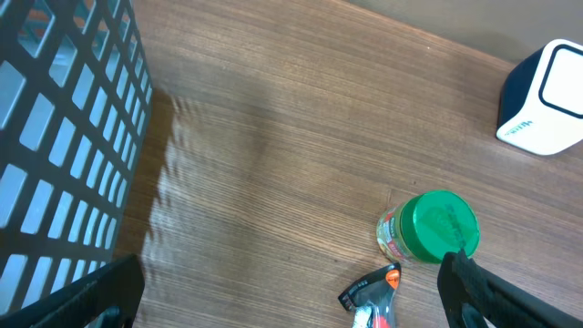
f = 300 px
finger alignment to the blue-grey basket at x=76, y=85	Left 4.9 inches; up 1.5 inches.
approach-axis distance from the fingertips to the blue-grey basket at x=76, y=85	3.9 inches.
